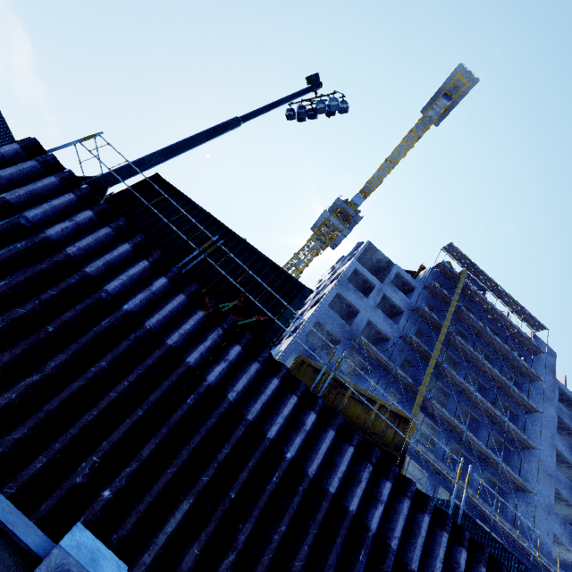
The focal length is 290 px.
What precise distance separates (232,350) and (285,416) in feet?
5.24

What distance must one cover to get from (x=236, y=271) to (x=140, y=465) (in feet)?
15.7

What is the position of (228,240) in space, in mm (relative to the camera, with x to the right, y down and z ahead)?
(-1680, -1316, 8336)

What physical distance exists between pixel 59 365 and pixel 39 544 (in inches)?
115

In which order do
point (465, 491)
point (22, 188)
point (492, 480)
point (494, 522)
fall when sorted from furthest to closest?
point (492, 480) → point (494, 522) → point (465, 491) → point (22, 188)

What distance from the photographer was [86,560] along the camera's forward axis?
217cm

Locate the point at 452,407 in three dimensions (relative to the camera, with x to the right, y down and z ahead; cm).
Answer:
(1573, 1143, 2698)

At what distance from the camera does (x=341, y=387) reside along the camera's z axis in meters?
8.26

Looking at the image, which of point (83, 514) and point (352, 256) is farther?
point (352, 256)

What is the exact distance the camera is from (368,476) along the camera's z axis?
555cm

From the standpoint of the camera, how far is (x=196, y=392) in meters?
5.04

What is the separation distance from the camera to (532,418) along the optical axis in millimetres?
30234

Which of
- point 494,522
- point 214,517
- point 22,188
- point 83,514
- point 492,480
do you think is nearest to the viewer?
point 83,514

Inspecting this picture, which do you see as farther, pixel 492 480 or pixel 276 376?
pixel 492 480

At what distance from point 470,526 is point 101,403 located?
22839mm

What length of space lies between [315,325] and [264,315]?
67.3 ft

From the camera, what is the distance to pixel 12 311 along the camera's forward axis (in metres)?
4.58

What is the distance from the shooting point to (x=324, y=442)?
5508 millimetres

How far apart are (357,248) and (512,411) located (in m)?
24.7

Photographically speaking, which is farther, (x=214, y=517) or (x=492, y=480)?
(x=492, y=480)

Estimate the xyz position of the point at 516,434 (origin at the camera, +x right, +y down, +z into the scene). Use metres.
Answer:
(21.75, 14.06, 27.03)

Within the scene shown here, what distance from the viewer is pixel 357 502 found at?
5.27 metres

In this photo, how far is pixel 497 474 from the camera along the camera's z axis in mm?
25438
